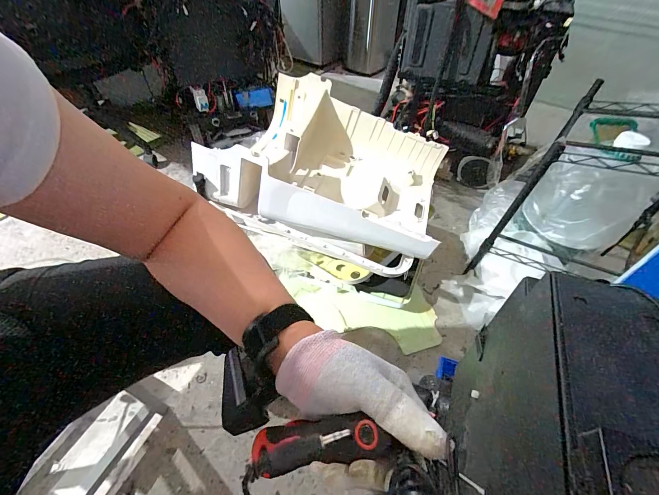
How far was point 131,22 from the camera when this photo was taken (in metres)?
1.131

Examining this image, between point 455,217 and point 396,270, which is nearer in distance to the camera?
point 396,270

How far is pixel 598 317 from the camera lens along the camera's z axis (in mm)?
249

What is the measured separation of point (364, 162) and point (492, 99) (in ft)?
1.652

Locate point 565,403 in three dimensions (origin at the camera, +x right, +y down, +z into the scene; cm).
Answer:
(16.1, 10.6, 21.7)

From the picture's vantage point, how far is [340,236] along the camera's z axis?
776 millimetres

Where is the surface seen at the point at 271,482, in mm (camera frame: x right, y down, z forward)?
(-122, 489, 666)

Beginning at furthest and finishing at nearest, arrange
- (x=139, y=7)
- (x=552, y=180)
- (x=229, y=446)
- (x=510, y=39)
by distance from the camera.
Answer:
1. (x=139, y=7)
2. (x=510, y=39)
3. (x=552, y=180)
4. (x=229, y=446)

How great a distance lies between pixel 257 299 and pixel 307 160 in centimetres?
81.0

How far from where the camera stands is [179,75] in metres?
1.269

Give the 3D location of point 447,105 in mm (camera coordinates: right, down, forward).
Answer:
(428, -513, 1156)

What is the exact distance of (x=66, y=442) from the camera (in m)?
0.704

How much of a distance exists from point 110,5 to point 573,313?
1518 mm

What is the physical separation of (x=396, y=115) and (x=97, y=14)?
1.123m

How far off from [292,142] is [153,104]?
827mm

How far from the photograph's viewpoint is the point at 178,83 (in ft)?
4.226

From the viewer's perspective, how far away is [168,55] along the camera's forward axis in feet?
3.996

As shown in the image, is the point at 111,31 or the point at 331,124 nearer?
the point at 331,124

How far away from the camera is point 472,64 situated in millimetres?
1046

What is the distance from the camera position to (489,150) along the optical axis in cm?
114.8

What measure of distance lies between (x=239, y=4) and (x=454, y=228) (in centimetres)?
112.3

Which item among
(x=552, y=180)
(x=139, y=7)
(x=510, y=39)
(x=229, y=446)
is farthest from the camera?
(x=139, y=7)

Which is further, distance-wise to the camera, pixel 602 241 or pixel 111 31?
pixel 111 31
